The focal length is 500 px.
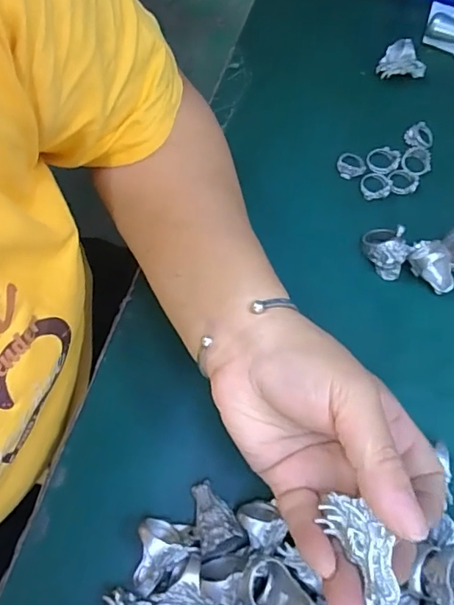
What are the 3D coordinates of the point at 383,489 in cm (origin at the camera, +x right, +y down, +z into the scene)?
(5.9, 7.0, 20.1)

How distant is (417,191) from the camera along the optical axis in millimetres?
391

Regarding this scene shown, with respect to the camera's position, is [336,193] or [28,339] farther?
[336,193]

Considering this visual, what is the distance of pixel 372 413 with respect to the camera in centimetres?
20.9

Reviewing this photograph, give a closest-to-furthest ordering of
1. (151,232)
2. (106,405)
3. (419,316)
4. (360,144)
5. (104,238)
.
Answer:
(151,232)
(106,405)
(419,316)
(360,144)
(104,238)

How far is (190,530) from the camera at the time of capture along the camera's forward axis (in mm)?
300

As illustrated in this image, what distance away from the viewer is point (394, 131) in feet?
1.324

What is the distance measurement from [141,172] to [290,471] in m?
0.180

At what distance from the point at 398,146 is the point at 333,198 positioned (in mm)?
75

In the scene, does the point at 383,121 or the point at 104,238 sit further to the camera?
the point at 104,238

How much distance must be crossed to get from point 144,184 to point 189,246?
0.051 m

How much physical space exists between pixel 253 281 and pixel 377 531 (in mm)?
119

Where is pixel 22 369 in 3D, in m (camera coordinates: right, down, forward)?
(-0.101, 0.032, 0.248)

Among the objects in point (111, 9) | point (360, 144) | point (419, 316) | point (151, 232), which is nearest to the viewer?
point (111, 9)

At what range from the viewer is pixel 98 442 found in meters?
0.318

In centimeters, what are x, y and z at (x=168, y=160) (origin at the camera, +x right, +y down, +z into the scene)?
(-3.4, -8.3, 28.7)

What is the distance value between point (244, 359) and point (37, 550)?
173 millimetres

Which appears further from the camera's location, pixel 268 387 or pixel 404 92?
pixel 404 92

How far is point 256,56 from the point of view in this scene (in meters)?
0.427

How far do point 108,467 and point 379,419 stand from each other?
0.585ft

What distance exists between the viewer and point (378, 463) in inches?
7.99

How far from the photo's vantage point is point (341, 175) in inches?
15.42

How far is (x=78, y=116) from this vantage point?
0.230 metres
